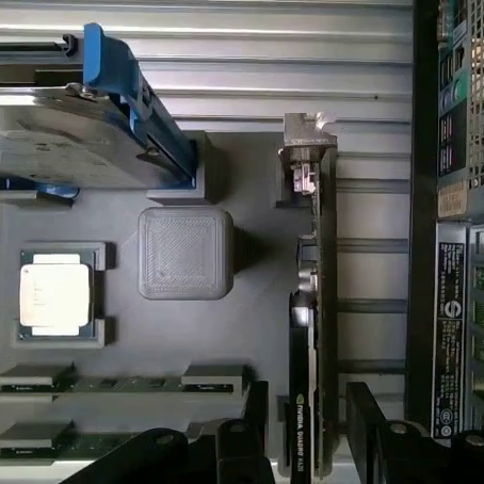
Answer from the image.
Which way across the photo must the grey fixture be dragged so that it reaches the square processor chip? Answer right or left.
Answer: left
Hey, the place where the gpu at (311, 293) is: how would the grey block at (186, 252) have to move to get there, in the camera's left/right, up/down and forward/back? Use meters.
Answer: 0.044 right, 0.022 down, 0.067 forward
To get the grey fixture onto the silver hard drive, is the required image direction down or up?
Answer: up
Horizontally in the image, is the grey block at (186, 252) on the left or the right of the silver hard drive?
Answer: right
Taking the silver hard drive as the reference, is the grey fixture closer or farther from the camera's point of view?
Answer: farther
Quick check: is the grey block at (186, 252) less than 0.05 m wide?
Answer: Yep.
